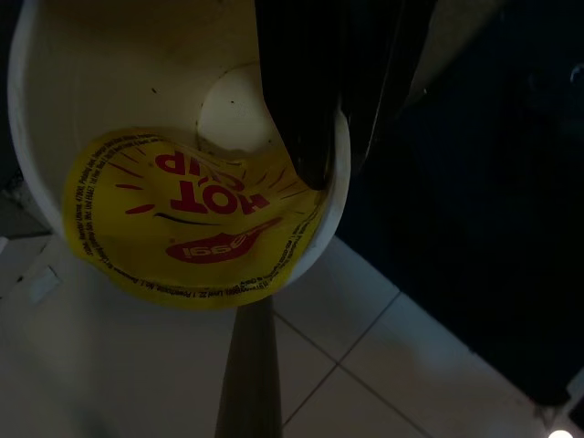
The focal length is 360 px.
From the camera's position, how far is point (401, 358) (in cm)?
67.7

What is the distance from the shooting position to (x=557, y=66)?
613 millimetres

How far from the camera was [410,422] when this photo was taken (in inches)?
26.98

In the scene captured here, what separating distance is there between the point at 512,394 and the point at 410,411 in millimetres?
188

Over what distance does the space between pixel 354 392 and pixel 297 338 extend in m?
0.150

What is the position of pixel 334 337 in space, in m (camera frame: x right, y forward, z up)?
(0.080, 0.685, -0.211)

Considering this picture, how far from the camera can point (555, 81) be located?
0.615 meters

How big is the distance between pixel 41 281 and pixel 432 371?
78.4 centimetres

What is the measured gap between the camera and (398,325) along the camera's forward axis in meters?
0.672

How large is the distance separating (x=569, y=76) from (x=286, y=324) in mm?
658

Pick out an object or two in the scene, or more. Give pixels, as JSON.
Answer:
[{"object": "empty noodle cup", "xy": [182, 154]}]

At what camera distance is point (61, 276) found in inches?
28.44

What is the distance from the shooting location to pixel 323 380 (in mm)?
693

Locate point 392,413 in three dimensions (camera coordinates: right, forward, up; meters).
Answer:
(0.192, 0.687, -0.359)

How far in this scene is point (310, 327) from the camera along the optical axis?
68.7cm
